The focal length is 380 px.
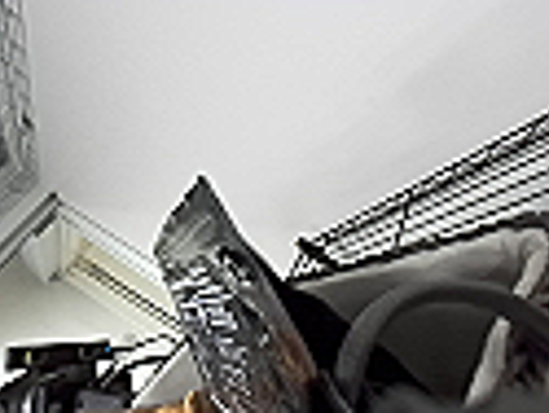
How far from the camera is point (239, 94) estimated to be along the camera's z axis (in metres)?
0.68

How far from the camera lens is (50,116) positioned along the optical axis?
1.03 m

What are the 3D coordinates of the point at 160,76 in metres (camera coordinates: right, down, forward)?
(-0.217, -0.246, 0.733)

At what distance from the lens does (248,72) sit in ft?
2.08

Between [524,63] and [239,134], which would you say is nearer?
[524,63]

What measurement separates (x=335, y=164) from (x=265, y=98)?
17.5 cm

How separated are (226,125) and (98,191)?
2.353ft

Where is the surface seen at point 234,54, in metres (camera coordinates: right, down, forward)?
(-0.063, -0.244, 0.619)

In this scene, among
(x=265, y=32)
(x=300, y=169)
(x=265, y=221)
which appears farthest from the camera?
(x=265, y=221)

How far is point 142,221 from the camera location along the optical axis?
130.4cm

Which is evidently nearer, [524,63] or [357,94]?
[524,63]

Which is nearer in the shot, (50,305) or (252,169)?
(252,169)

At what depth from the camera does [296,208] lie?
871 millimetres

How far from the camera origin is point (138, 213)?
126.6 centimetres

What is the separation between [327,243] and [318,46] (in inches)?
19.12

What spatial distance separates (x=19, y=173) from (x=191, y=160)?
2.868 feet

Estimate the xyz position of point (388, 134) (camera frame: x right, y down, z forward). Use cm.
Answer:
(18.1, -11.5, 60.7)

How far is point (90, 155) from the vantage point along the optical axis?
1108 mm

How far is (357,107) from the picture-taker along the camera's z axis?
0.59 meters

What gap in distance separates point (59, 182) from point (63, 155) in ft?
0.72

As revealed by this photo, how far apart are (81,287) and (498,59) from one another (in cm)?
266.5

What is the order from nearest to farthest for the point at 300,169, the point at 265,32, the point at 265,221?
the point at 265,32
the point at 300,169
the point at 265,221

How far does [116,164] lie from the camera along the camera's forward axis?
107.9cm
